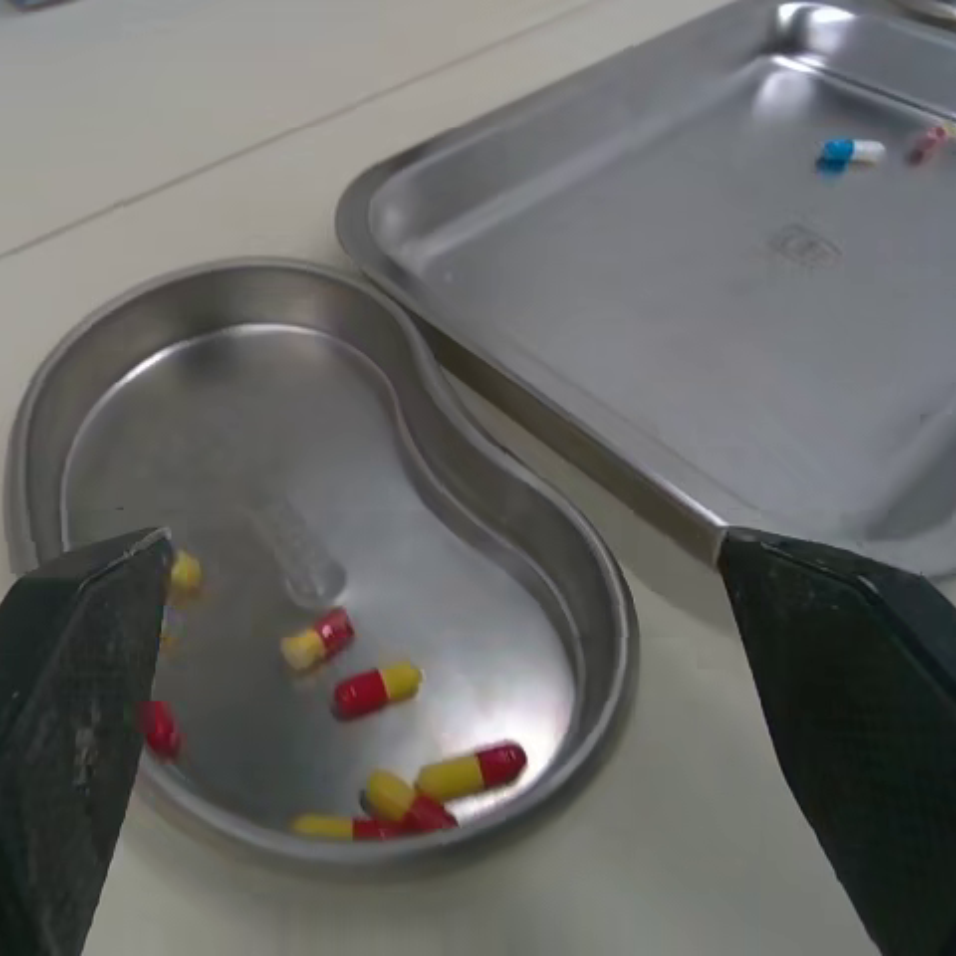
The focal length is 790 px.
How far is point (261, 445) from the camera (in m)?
0.205
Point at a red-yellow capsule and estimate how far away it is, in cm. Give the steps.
Location: (494, 765)
Endpoints: (418, 789), (525, 757)
Size in the image = √((525 − 418)² + (789 − 757)²) = 112 px
Real size ≈ 2.1 cm
Distance = focal length × real size / size in the image = 790 × 2.1 / 112 = 14.8 cm
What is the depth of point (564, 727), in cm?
15.6
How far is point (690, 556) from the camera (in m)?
0.186
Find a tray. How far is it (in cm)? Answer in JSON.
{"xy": [261, 409], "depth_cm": 21.2}
